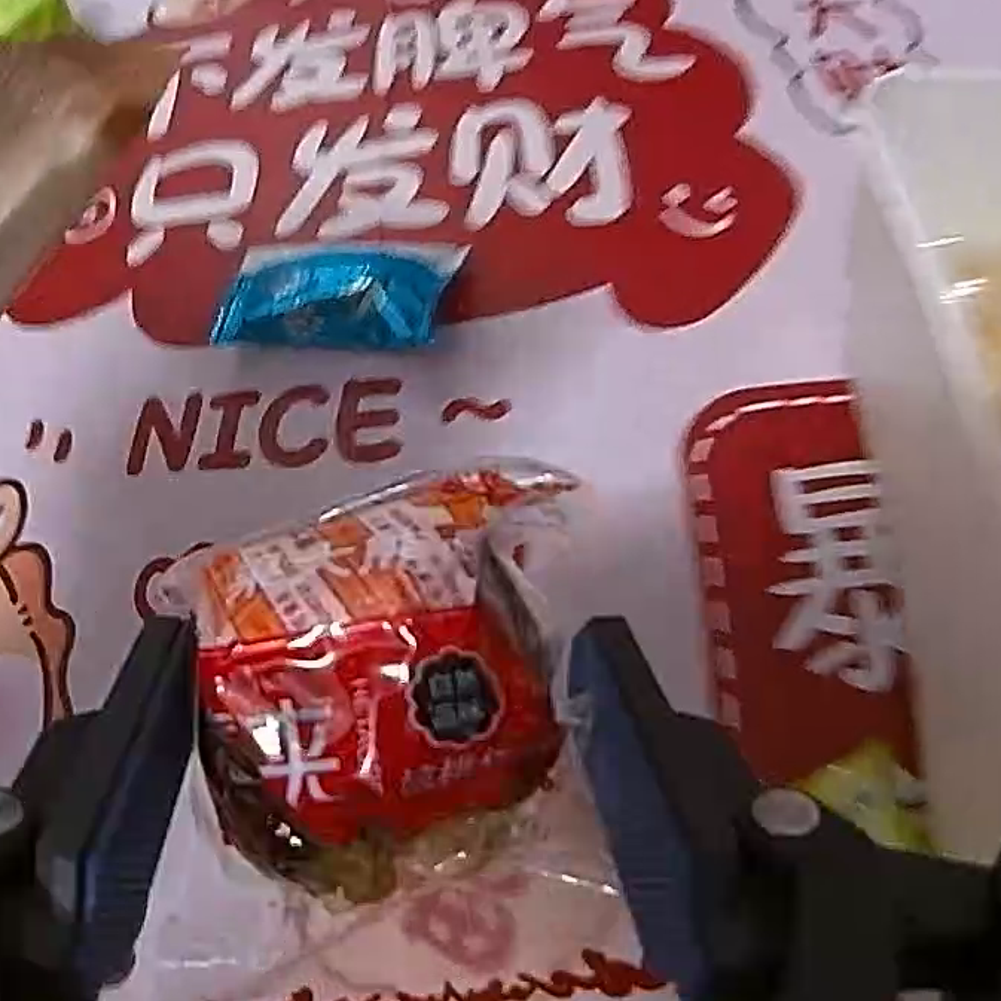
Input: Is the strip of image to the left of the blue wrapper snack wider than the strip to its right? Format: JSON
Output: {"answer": "no"}
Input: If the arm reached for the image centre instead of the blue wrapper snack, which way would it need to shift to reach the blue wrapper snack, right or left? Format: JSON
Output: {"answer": "left"}
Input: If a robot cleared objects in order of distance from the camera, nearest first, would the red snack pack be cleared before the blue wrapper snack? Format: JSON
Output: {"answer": "yes"}
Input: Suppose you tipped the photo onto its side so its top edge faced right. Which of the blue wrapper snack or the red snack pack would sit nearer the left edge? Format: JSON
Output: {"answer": "the red snack pack"}
